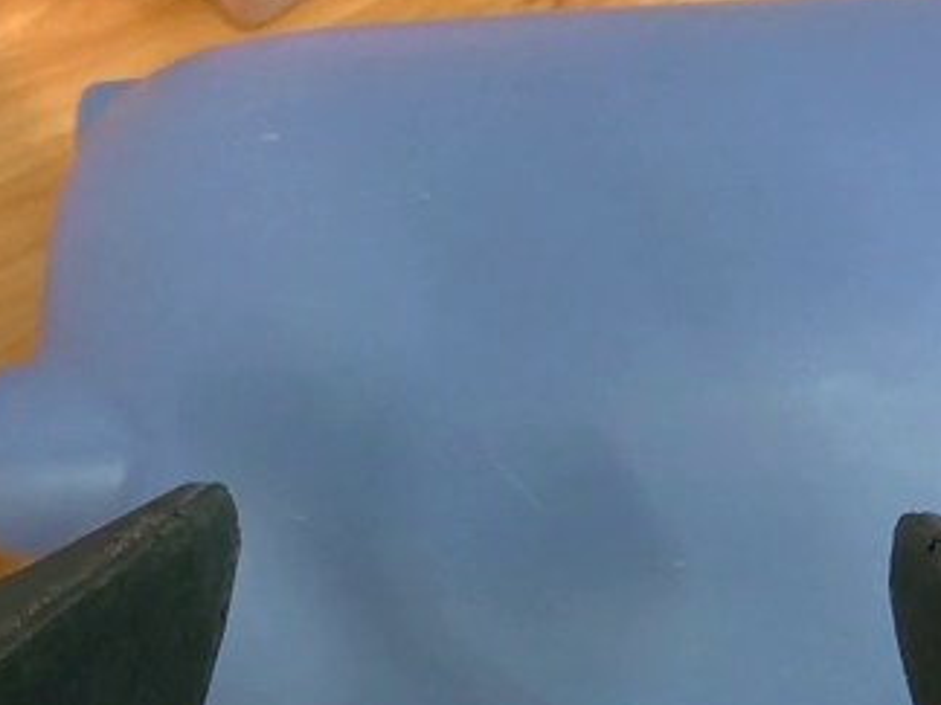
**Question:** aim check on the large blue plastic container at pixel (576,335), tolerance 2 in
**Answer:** yes

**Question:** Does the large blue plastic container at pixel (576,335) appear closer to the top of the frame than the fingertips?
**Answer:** yes

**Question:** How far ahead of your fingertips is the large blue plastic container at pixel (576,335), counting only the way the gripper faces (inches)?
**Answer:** 2.2 in

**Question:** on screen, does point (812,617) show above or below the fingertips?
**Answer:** below

